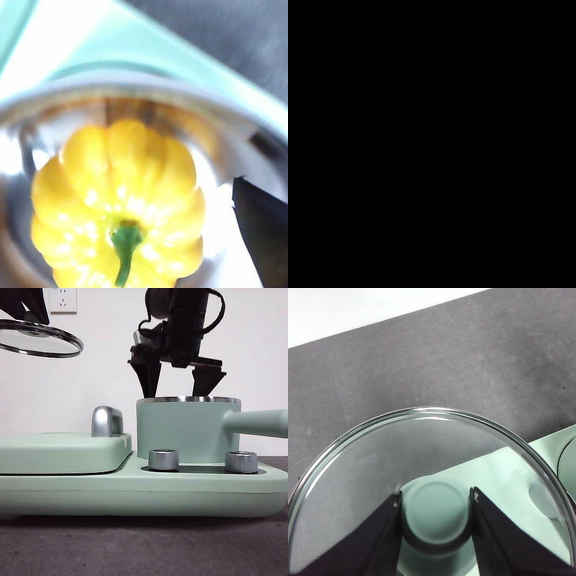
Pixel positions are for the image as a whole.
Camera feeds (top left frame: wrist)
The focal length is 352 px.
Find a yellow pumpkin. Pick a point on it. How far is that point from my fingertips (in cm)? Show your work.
Where the fingertips would meet: pixel (111, 190), depth ≈ 12.3 cm
Yellow pumpkin: pixel (118, 205), depth ≈ 13.7 cm
Forward = object depth − fingertip depth = 13.7 − 12.3 = 1.4 cm
Right of the fingertips ≈ 0.3 cm
Down from the fingertips ≈ 0.9 cm
Total distance = √(forward² + right² + down²) = √(1.4² + 0.3² + 0.9²) = 1.7 cm
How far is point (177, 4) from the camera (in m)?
0.23
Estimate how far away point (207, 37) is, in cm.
23.3
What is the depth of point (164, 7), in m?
0.23
